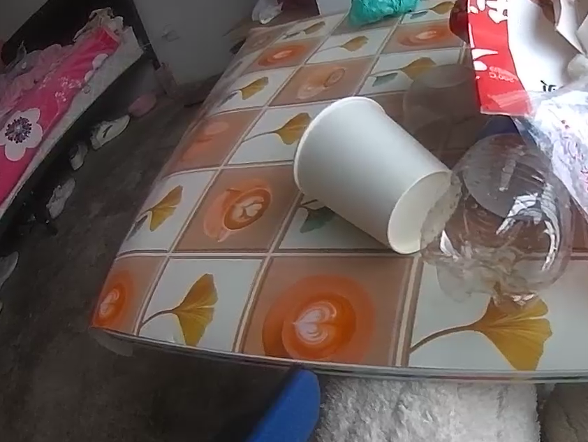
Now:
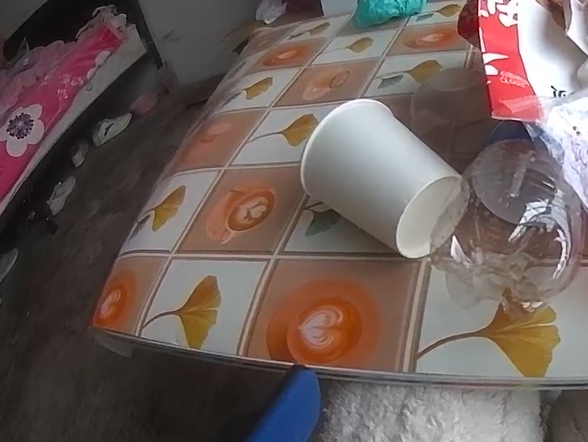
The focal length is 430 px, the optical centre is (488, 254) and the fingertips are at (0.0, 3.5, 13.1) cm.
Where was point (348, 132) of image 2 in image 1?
[340, 130]
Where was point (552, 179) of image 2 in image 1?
[541, 173]
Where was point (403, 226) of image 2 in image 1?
[394, 221]
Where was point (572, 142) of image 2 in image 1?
[561, 135]
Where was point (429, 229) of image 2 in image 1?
[419, 224]
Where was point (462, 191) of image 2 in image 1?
[452, 186]
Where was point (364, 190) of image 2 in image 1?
[357, 187]
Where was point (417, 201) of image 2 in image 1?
[408, 196]
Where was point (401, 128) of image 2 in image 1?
[393, 125]
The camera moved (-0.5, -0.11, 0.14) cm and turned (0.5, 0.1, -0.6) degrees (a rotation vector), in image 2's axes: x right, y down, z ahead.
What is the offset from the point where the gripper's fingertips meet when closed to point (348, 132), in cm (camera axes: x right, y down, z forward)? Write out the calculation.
Match in image 1: (340, 130)
Lens distortion: too large to triangulate
Depth by eye ~ 22.5 cm
Right of the camera ~ -7.8 cm
Down from the camera ~ -6.8 cm
From the fingertips = (right, down, depth) - fingertips = (-7.8, -6.8, 22.5) - (0.0, 3.5, 13.1) = (-7.8, -10.3, 9.4) cm
Between the fingers? no
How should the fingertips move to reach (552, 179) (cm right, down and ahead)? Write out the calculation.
Match in image 1: (541, 173)
Lens distortion: small
Corrected for the turn = (541, 173) rotated by (-0.5, -0.1, 0.6) degrees = (541, 177)
Shift in x = 541 - 552 = -11 px
Pixels from centre = 541 - 488 = 53 px
Depth = (focal length * move right - pixels from centre * move ahead) / shift = (430 * (-0.5) - 53 * 0.14) / (-11) = (-215 - 7.42) / (-11) = -222.42 / (-11) = 20.2 cm
Right of the camera = (x - centre x) * depth / focal length = (552 - 488) * 20.2 / 430 = 3.0 cm
Down from the camera = (y - centre y) * depth / focal length = (179 - 254) * 20.2 / 430 = -3.5 cm
From the fingertips = (right, down, depth) - fingertips = (3.0, -3.5, 20.2) - (0.0, 3.5, 13.1) = (3.0, -7.0, 7.1) cm
Between the fingers? no
